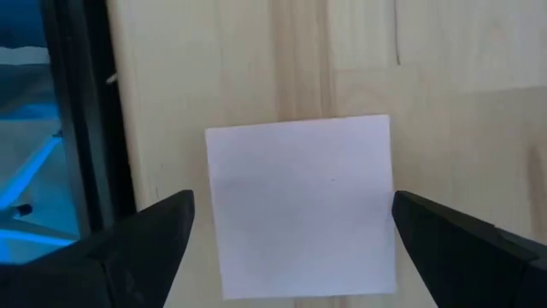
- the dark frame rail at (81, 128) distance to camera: 0.118 m.
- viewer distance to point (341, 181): 0.113 m.
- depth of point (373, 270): 0.117 m.
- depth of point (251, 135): 0.113 m.
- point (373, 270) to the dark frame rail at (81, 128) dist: 0.139 m.
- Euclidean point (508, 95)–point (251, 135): 0.105 m.
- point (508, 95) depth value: 0.111 m.
